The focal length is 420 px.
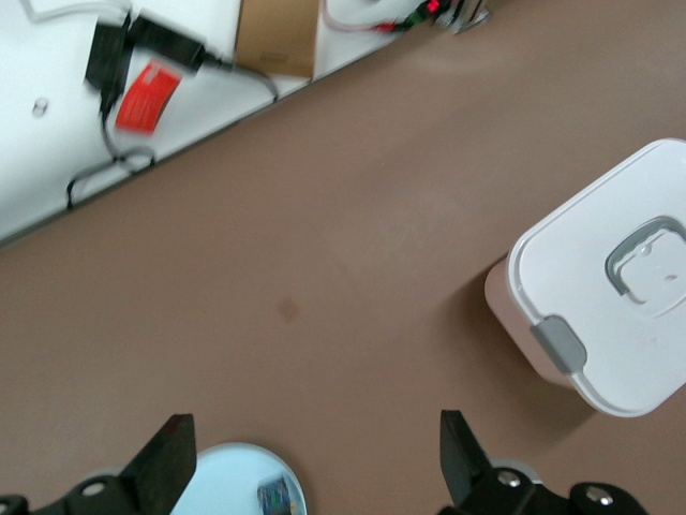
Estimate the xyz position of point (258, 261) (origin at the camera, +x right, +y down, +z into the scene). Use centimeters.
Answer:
(-12.6, -0.1, 59.7)

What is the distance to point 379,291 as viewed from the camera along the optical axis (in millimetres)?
604

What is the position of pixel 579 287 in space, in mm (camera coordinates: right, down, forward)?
(267, 28, 473)

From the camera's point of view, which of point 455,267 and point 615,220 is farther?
point 455,267

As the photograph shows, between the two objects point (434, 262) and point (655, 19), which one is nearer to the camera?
point (434, 262)

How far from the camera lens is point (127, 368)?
55.3 centimetres

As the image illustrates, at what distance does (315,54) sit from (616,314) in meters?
0.561

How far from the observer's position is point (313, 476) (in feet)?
1.795

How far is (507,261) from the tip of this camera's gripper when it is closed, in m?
0.378

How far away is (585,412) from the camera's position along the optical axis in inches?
23.42

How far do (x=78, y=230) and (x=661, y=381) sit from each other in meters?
0.763

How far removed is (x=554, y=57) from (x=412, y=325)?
1.742 ft

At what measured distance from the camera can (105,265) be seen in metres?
0.576

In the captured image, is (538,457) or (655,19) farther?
(655,19)

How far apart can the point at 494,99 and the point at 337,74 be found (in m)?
0.263

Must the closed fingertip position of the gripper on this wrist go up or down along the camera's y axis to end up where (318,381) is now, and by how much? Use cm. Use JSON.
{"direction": "down", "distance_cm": 10.2}

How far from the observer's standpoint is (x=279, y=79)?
643 mm

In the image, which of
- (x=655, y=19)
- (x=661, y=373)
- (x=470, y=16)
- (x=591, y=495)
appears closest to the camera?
(x=591, y=495)

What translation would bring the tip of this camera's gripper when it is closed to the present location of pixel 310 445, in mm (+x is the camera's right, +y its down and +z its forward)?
(-38, 184, 390)

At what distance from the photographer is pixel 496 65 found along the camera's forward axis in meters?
0.698

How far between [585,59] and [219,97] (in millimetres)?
625

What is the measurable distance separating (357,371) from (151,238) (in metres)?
0.347

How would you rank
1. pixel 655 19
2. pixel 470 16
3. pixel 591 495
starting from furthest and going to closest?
pixel 655 19 → pixel 470 16 → pixel 591 495

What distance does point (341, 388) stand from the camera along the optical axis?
22.53 inches

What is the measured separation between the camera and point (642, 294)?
0.479m

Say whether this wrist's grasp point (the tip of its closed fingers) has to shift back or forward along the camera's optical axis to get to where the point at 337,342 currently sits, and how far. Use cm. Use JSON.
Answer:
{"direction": "forward", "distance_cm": 42.0}

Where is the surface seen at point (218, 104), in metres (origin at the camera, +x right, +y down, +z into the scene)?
(-0.193, -0.237, 0.621)
